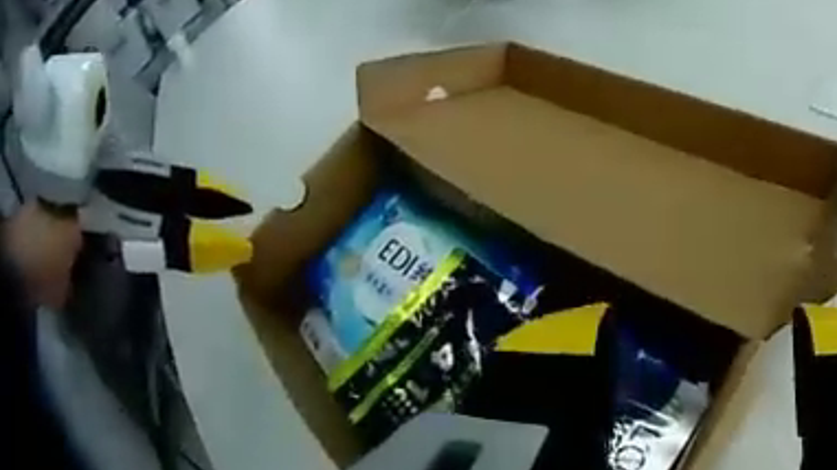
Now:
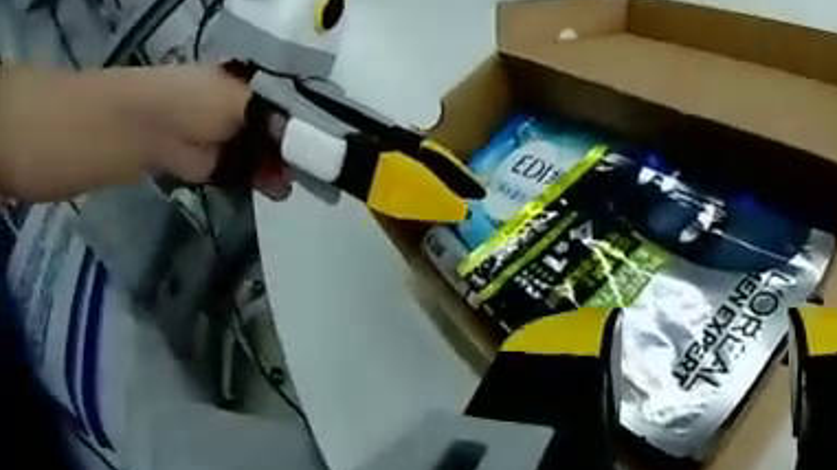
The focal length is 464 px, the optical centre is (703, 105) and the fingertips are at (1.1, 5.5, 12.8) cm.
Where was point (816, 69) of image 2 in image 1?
[708, 148]
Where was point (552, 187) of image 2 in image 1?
[420, 284]
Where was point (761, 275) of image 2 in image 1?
[630, 423]
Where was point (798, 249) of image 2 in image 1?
[665, 401]
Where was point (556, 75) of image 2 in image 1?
[414, 161]
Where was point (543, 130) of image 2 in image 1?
[411, 210]
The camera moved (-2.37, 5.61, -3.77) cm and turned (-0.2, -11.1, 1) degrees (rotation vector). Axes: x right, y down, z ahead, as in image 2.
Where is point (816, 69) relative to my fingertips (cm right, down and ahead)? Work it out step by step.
Same point in image 1: (708, 148)
Lens distortion: small
With the camera's turn undone = (708, 148) rotated by (0.2, 11.1, -1) degrees = (800, 146)
Disparity in y = 146 − 69 = 77 px
Pixels from centre = 146 − 105 = 41 px
Depth = (focal length × move down − pixels from centre × move ahead) / disparity = (464 × 5.61 − 41 × (-3.77)) / 77 = (2603.04 − (-154.57)) / 77 = 2757.61 / 77 = 35.8 cm
Right of the camera ≈ 8.9 cm
Down from the camera ≈ -2.9 cm
From the fingertips = (right, down, depth) − fingertips = (8.9, -2.9, 35.8) − (1.1, 5.5, 12.8) = (7.8, -8.4, 23.0) cm
Between the fingers? no
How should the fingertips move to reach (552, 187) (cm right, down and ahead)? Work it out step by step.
Same point in image 1: (420, 284)
Lens distortion: too large to triangulate
Depth ≈ 26.3 cm
Right of the camera ≈ -9.0 cm
Down from the camera ≈ 4.9 cm
From the fingertips = (right, down, depth) − fingertips = (-9.0, 4.9, 26.3) − (1.1, 5.5, 12.8) = (-10.1, -0.6, 13.5) cm
Between the fingers? no
